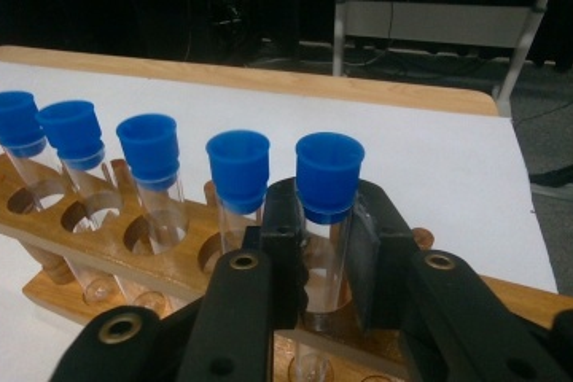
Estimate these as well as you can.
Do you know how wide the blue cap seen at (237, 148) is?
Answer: Approximately 0.013 metres
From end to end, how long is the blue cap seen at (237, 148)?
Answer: Approximately 0.018 metres
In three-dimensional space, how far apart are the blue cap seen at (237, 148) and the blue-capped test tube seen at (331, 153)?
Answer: Approximately 0.021 metres
